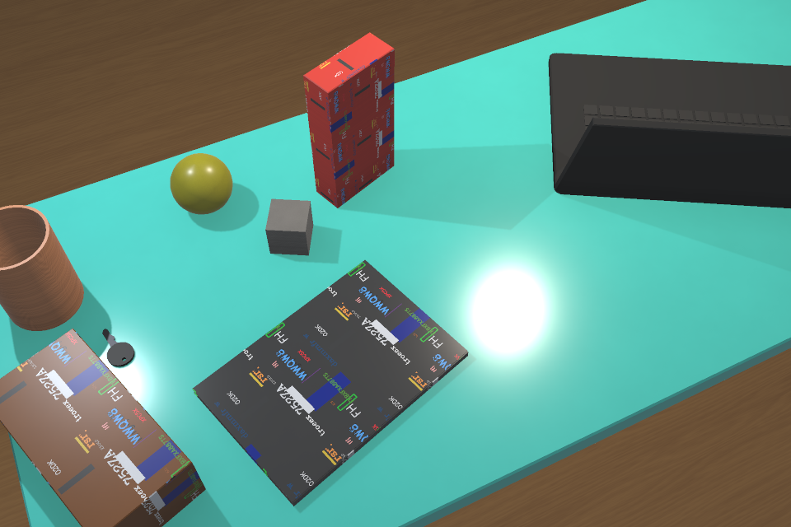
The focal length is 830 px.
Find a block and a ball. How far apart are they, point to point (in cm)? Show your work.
Block: at (289, 226), depth: about 85.9 cm
Ball: at (201, 184), depth: about 87.1 cm
Offset in the image plane: about 10.5 cm
Depth offset = 87.1 - 85.9 = 1.2 cm
Distance = sqrt(offset in the image plane^2 + depth offset^2) = sqrt(10.5^2 + 1.2^2) = 10.6 cm
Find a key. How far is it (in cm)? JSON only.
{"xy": [118, 351], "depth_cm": 81.7}
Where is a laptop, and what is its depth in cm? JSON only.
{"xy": [671, 146], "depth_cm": 76.4}
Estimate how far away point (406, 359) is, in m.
0.806
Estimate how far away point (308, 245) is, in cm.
88.3
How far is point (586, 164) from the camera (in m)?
0.833
